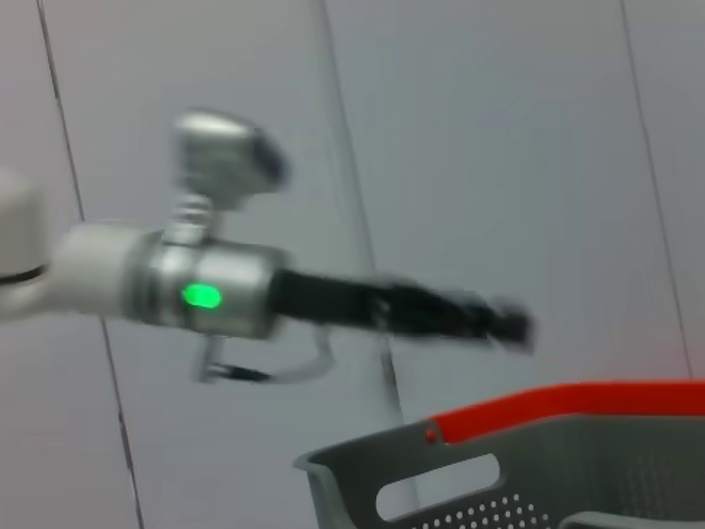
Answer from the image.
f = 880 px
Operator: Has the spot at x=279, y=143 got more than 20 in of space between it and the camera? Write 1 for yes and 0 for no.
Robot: 1
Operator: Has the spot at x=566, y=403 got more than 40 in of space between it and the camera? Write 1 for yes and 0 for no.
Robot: 0
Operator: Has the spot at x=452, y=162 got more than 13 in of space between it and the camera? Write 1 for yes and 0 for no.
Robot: 1
